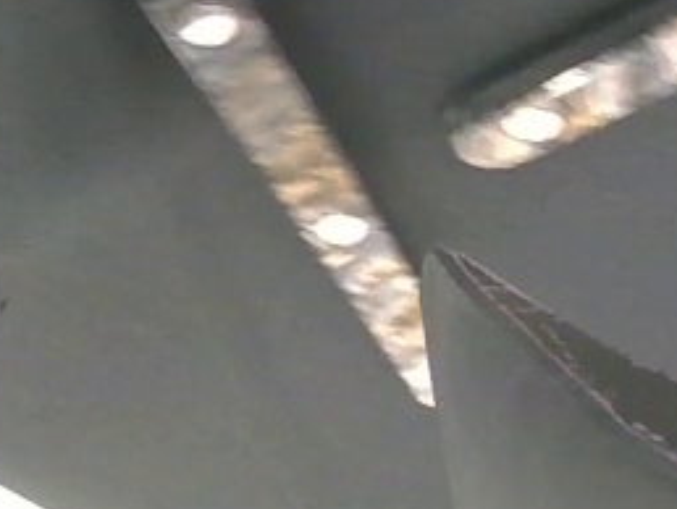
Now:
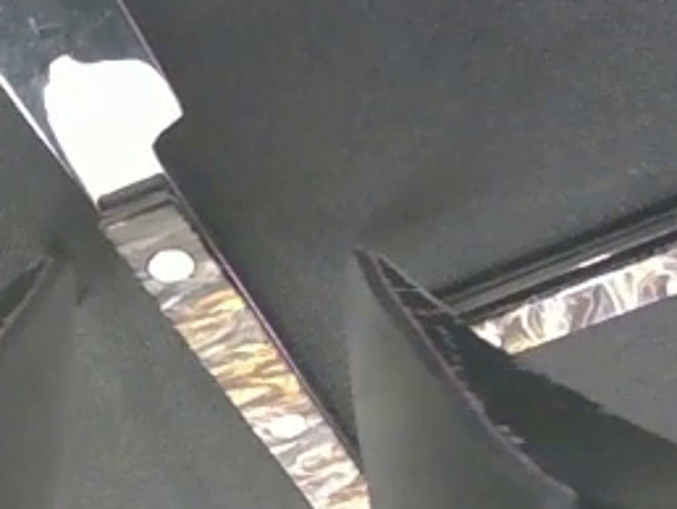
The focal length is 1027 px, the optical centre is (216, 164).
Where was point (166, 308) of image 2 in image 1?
[201, 80]
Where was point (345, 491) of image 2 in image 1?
[404, 316]
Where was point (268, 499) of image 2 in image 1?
[322, 333]
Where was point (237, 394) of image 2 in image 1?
[282, 189]
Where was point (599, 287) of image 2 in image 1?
[661, 51]
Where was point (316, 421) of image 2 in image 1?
[372, 225]
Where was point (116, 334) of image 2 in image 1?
[157, 122]
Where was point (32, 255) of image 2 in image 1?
[67, 23]
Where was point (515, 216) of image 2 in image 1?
out of view
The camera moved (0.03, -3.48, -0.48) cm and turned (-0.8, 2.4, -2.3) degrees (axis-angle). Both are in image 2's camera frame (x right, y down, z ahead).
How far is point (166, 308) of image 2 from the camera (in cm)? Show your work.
Match in image 1: (201, 80)
Lens distortion: small
With the camera's turn undone = (201, 80) rotated by (0.8, -2.4, 2.3) degrees = (162, 64)
Disparity in y = 64 − 308 = -244 px
Pixels from centre = 64 − 164 = -100 px
Depth = (focal length × move down − pixels from centre × move ahead) ÷ disparity = (1027 × (-3.48) − (-100) × (-0.48)) ÷ (-244) = (-3573.96 − 48) ÷ (-244) = -3621.96 ÷ (-244) = 14.8 cm
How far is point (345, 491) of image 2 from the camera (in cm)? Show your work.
Match in image 1: (404, 316)
Lens distortion: small
With the camera's turn undone = (404, 316) rotated by (0.8, -2.4, 2.3) degrees = (354, 307)
Disparity in y = 307 − 491 = -184 px
Pixels from centre = 307 − 164 = 143 px
Depth = (focal length × move down − pixels from centre × move ahead) ÷ disparity = (1027 × (-3.48) − 143 × (-0.48)) ÷ (-184) = (-3573.96 − (-68.64)) ÷ (-184) = -3505.32 ÷ (-184) = 19.1 cm
